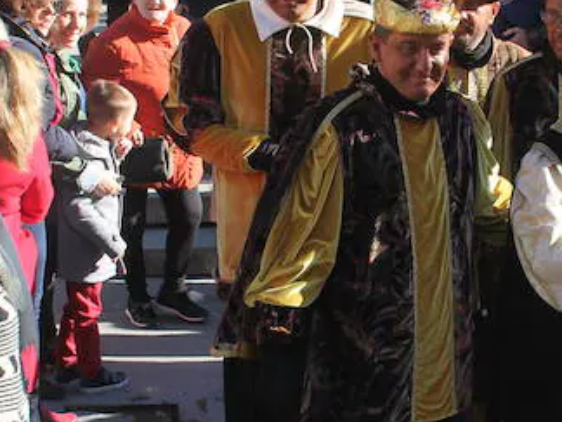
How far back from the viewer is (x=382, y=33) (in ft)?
13.6

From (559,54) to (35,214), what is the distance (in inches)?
65.8

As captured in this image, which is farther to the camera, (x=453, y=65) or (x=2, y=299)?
(x=453, y=65)

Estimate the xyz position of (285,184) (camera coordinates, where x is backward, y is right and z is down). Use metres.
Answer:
(-4.12, 0.01, -0.07)

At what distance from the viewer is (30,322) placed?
3.95 meters

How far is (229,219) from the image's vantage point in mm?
5116

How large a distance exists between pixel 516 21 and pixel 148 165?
1.68 metres

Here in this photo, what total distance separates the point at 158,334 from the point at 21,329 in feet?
12.1

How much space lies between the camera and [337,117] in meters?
4.15

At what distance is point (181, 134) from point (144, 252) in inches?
123

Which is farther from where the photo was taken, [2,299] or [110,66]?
[110,66]

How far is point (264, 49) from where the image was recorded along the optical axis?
4999 millimetres

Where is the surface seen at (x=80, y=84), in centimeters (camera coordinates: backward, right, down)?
(-629, -77, -49)

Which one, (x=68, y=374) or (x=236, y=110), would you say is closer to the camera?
(x=236, y=110)

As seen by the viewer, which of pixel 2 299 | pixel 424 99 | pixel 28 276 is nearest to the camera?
pixel 2 299

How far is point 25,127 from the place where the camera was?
4643 mm

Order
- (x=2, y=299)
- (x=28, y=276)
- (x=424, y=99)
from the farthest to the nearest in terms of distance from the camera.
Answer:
(x=28, y=276) → (x=424, y=99) → (x=2, y=299)

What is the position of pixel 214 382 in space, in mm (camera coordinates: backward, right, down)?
(-6802, -277, 716)

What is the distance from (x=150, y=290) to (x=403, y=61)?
14.0ft

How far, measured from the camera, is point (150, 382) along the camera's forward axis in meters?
6.81

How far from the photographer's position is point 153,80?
7.35 meters

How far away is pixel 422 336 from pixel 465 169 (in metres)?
0.47

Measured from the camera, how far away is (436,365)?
4.13 metres
